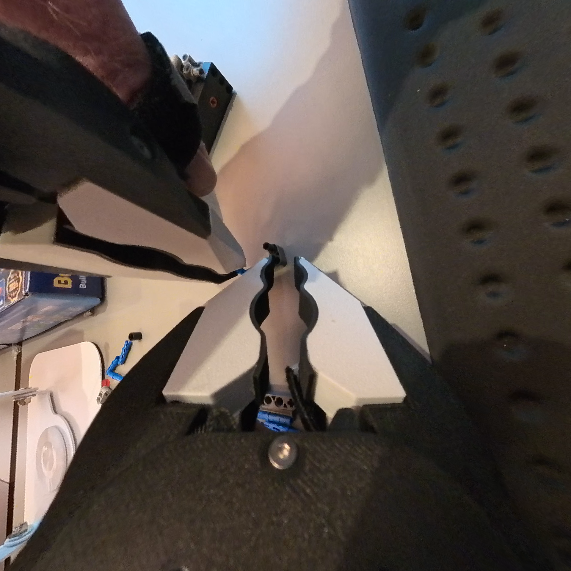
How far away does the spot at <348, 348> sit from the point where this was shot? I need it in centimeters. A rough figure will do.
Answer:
~8 centimeters
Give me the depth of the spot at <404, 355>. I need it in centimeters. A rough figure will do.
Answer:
~7 centimeters
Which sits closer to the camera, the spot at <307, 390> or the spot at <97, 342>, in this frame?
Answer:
the spot at <307, 390>
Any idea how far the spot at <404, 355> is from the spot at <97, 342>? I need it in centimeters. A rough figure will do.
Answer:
~30 centimeters
